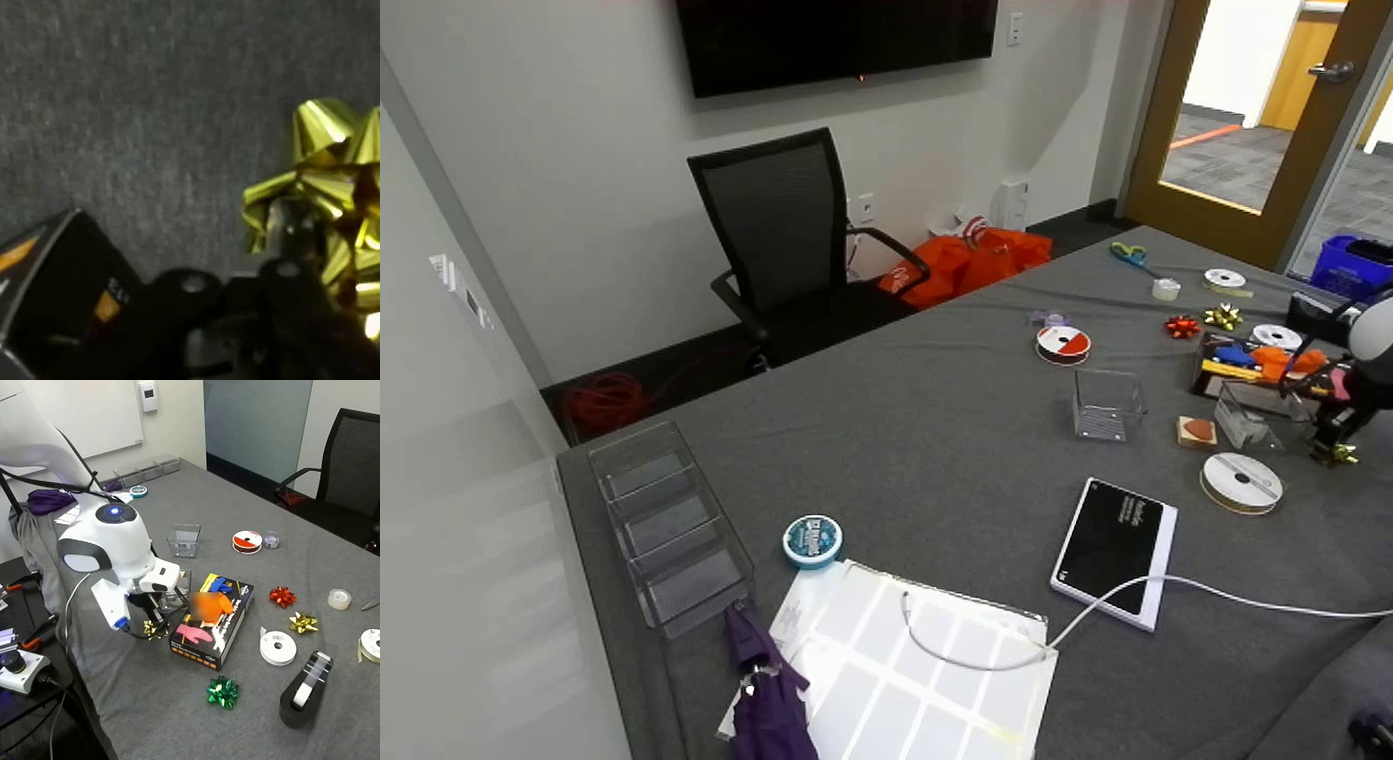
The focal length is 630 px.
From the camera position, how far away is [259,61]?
0.154m

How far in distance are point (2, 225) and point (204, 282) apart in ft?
0.277

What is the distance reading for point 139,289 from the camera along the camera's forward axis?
182 mm

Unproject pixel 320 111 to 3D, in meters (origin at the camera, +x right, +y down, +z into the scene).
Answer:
(0.032, -0.020, 0.154)

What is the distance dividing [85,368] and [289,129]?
8.6 centimetres

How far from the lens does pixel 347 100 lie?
0.155 m

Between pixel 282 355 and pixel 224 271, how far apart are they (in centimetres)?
7.9

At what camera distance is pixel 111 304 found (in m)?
0.166

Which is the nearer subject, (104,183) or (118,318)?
(118,318)

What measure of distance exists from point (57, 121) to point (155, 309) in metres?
0.074

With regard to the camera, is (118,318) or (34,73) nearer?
(118,318)

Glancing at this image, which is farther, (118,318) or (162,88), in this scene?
(162,88)

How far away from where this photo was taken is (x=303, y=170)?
15.6 centimetres

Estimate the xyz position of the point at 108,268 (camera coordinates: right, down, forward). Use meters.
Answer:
(-0.021, 0.021, 0.174)

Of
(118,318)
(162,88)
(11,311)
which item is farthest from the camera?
(162,88)

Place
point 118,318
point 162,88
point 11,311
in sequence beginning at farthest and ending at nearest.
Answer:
1. point 162,88
2. point 11,311
3. point 118,318

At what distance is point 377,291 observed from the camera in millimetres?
148

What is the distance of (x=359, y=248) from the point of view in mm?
150

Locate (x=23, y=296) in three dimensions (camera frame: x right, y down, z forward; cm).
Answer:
(-3.5, 2.2, 14.0)

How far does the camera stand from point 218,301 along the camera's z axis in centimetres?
12.1

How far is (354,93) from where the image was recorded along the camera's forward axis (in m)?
0.154

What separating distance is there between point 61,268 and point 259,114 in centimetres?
6.1
